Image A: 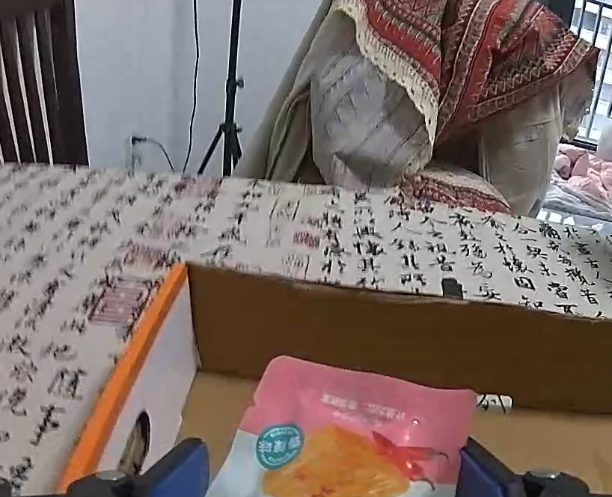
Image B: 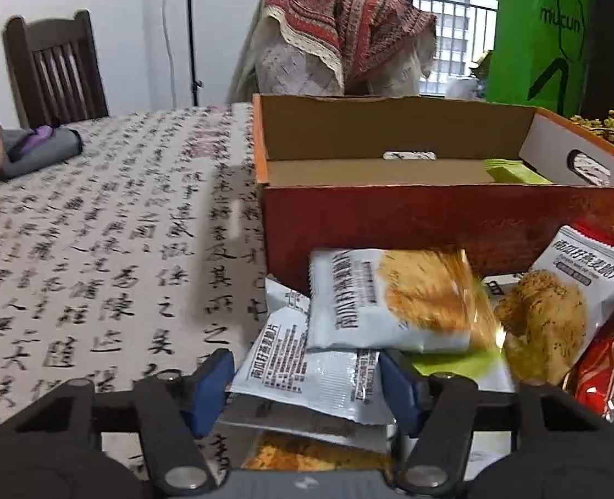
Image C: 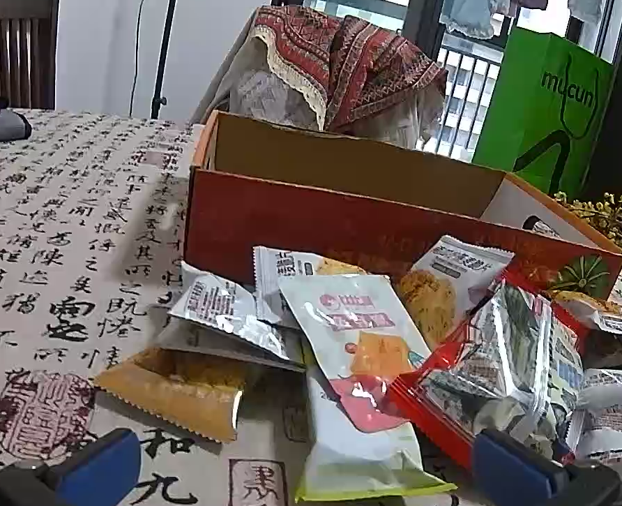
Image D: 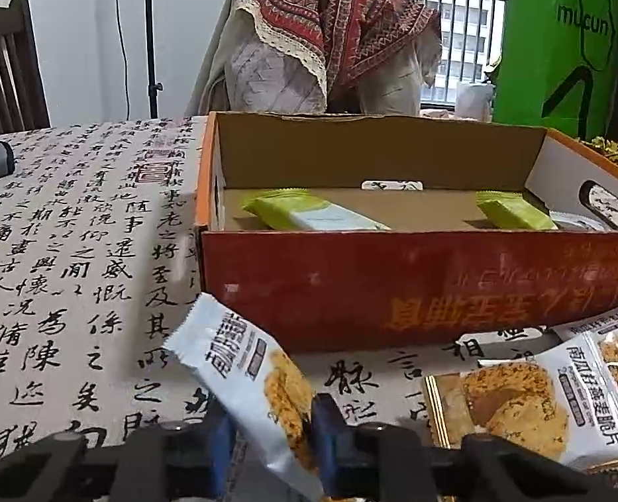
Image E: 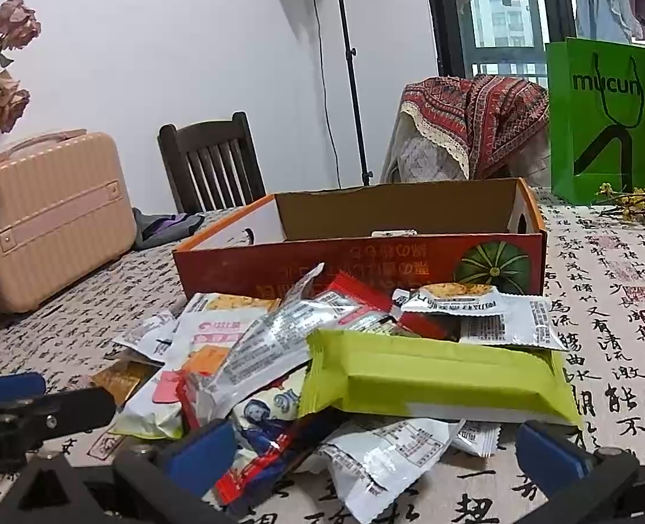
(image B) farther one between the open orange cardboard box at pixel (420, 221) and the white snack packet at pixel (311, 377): the open orange cardboard box
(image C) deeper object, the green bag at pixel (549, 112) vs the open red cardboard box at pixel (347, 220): the green bag
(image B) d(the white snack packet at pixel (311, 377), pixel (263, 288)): 103 mm
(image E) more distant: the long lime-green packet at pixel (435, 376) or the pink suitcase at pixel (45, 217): the pink suitcase
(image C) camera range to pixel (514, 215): 519 mm
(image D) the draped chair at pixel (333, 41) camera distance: 1086 mm
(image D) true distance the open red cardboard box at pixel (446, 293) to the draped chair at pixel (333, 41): 992 mm
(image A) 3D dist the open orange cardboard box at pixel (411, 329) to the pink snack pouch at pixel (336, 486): 163 mm
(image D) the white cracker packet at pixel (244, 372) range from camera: 133 mm
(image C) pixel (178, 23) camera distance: 1677 mm
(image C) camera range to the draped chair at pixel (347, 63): 1219 mm
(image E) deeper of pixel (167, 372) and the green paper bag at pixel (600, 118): the green paper bag at pixel (600, 118)
